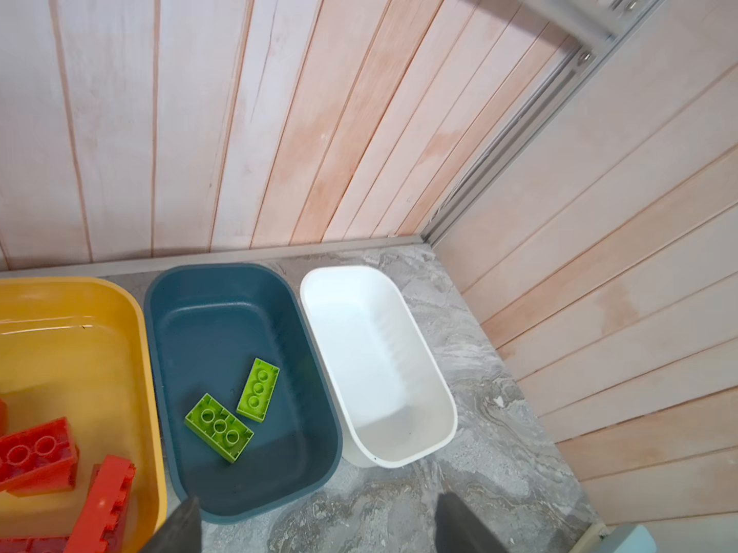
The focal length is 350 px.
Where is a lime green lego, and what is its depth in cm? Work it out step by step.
Location: (220, 429)
Endpoints: (194, 407), (243, 449)
Apparent span = √((243 - 194)² + (449 - 407)²) = 65 px
Real span ≈ 6.4 cm
Distance = focal length · real span / apparent span = 350 · 6.4 / 65 = 34.5 cm
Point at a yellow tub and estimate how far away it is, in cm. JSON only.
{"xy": [43, 342], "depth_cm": 33.3}
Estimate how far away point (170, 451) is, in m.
0.278
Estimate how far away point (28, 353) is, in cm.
32.4
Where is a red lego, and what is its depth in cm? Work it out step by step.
Location: (108, 495)
Endpoints: (85, 502), (120, 517)
Apparent span = √((120 - 85)² + (517 - 502)²) = 38 px
Real span ≈ 2.7 cm
Distance = focal length · real span / apparent span = 350 · 2.7 / 38 = 24.9 cm
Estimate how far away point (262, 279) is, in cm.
41.8
